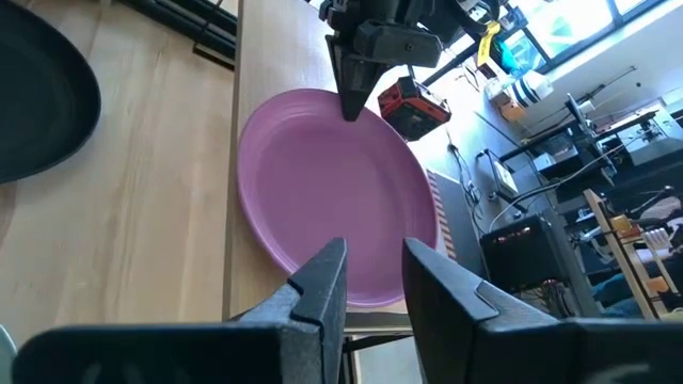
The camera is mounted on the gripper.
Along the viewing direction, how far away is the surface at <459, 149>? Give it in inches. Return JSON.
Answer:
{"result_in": 139.2}
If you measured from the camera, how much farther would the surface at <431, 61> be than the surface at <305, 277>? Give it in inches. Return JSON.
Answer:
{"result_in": 6.8}
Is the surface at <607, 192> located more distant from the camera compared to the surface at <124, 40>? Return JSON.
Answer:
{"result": true}
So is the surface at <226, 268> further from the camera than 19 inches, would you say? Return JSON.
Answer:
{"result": false}
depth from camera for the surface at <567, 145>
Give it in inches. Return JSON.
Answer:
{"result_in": 129.7}
